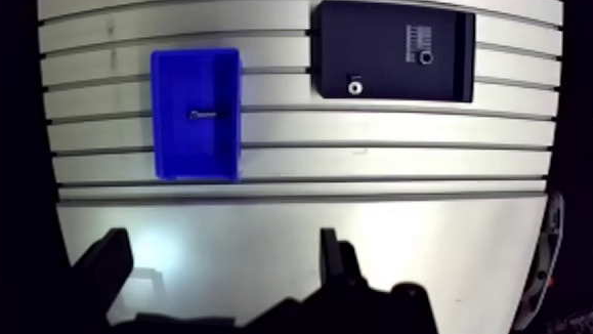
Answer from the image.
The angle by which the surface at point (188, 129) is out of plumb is 87 degrees.
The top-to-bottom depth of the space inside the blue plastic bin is 71mm.
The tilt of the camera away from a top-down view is 15 degrees.
